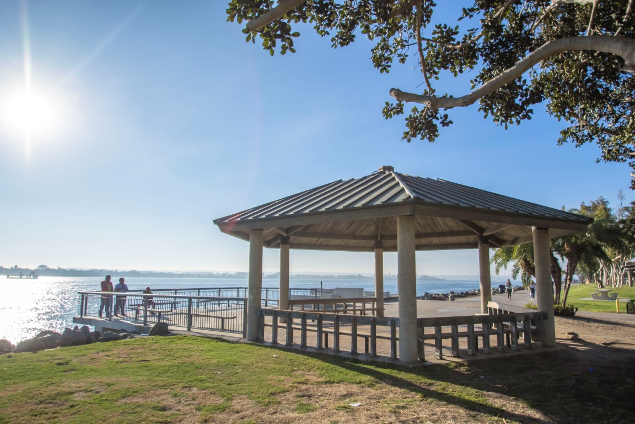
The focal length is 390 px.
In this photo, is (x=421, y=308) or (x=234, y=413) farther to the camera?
(x=421, y=308)

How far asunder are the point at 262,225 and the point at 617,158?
13690 mm

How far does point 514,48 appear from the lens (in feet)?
36.8

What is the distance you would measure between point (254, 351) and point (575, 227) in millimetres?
8850

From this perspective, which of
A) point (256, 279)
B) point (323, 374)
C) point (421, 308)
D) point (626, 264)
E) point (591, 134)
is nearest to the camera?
point (323, 374)

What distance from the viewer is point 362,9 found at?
32.8ft

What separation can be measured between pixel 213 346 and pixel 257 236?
124 inches

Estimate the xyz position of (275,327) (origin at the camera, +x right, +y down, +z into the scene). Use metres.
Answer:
(-1.12, 3.05, 10.49)

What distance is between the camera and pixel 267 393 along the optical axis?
6.25 meters

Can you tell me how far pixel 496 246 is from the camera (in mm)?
14750

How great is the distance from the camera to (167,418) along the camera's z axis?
5152 millimetres

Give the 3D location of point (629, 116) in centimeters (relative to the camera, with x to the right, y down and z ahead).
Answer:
(983, -299, 1243)

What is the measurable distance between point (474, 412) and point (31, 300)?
9673cm

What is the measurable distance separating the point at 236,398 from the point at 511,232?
1080 cm

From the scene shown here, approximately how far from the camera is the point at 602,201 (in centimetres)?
5816

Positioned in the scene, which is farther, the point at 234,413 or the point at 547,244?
the point at 547,244

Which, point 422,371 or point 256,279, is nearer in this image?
point 422,371

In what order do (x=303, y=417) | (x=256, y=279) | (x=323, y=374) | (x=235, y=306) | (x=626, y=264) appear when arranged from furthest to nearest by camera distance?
1. (x=626, y=264)
2. (x=235, y=306)
3. (x=256, y=279)
4. (x=323, y=374)
5. (x=303, y=417)

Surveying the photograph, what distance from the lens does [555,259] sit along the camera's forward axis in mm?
20906

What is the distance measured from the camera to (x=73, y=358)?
8703 mm

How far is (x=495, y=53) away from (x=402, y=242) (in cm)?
681

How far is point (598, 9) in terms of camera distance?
10289mm

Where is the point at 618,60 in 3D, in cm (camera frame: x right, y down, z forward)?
(775, -390, 1018)
